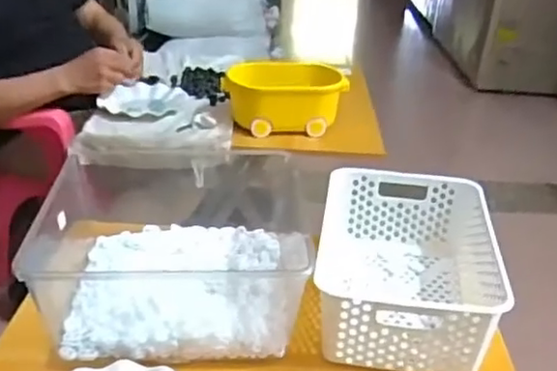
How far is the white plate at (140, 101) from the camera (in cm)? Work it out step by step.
Opposite edges: (96, 99), (196, 99)
Actual size ≈ 21.3 cm
Size in pixels = 196 - 96 = 100 px
Focal length ≈ 640 px
Depth = focal length × actual size / size in pixels = 640 × 21.3 / 100 = 136.3 cm
